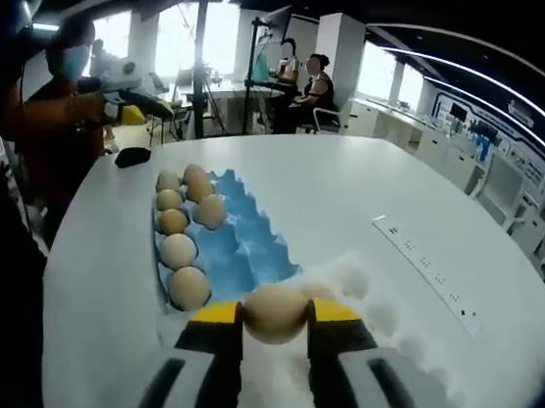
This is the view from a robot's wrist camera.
Q: What's the spatial distance between the surface at (179, 115) and the surface at (356, 198)? Use a full sentence.
A: The distance from the surface at (179, 115) to the surface at (356, 198) is 2124 mm.
Q: how far apart the surface at (270, 137) and the surface at (106, 167)
Use a full sentence.
A: Taking depth into account, the surface at (270, 137) and the surface at (106, 167) are 498 mm apart.
Q: I'd like to know how much farther the surface at (179, 115) is than the surface at (356, 198) from where the camera is. Use a full sentence.
A: Subtracting the depth of the surface at (356, 198) from that of the surface at (179, 115) gives 1502 mm.
Q: Check whether the distance from the camera to the surface at (270, 137) is below 1000 mm.
A: Yes.
Q: Q: distance between the surface at (375, 249) and the surface at (316, 178)? Use a full sentence.
A: The Euclidean distance from the surface at (375, 249) to the surface at (316, 178) measures 212 mm.
Q: Does the surface at (375, 249) appear deeper in the image than the surface at (316, 178)?
A: No.
Q: Is the surface at (127, 139) more distant from the camera than 1800 mm?
A: Yes.
